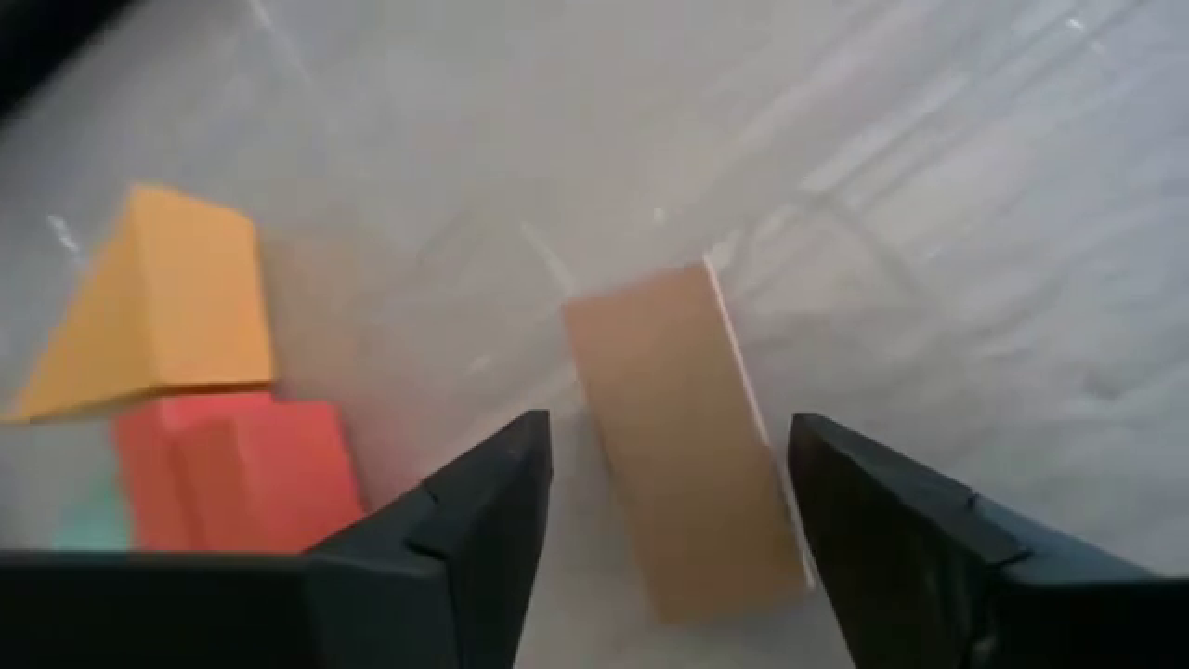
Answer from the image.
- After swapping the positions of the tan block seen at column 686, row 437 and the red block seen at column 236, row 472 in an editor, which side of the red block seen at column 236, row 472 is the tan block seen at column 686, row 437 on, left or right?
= left
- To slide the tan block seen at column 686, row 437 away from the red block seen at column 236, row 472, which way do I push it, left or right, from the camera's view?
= right
